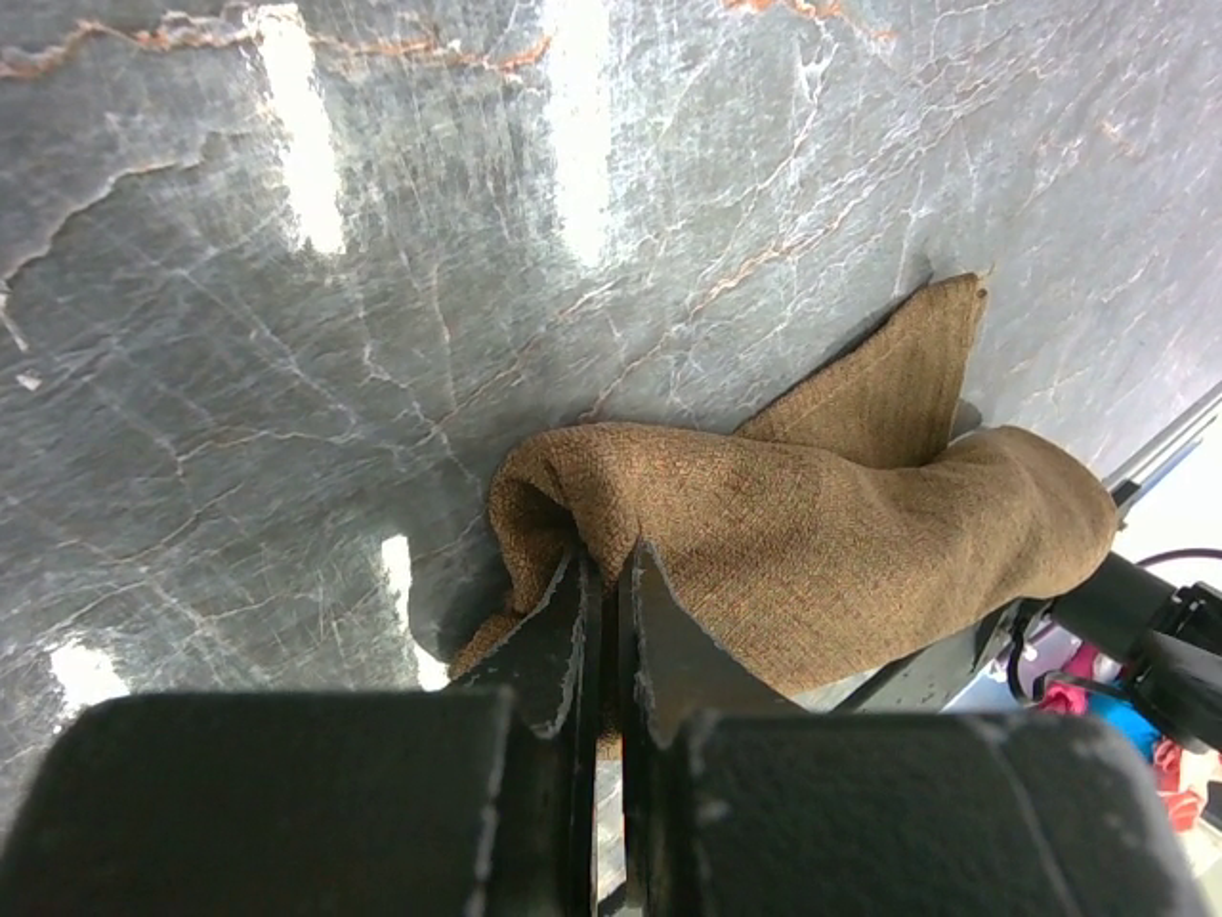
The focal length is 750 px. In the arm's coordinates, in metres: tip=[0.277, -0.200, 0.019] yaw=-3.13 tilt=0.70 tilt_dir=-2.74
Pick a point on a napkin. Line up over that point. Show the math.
Napkin: pixel (821, 535)
Spot straight below the gripper: (572, 519)
Offset right in the picture ≈ 0.049 m
Offset up in the picture ≈ -0.012 m
Picture right, in the arm's axes = (cos(yaw), sin(yaw)) = (cos(-3.13), sin(-3.13)) = (-1.000, -0.012)
Picture up, in the arm's axes = (-sin(yaw), cos(yaw)) = (0.012, -1.000)
Move = offset right × picture right + offset up × picture up = 0.049 × (-1.000, -0.012) + (-0.012) × (0.012, -1.000) = (-0.049, 0.011) m
Goal = tip + move = (0.277, -0.200) + (-0.049, 0.011) = (0.228, -0.189) m
Length of the move = √((-0.049)² + 0.011²) = 0.050 m
Lined up to begin with (within 0.02 m)? 0.050 ≥ 0.02, so no
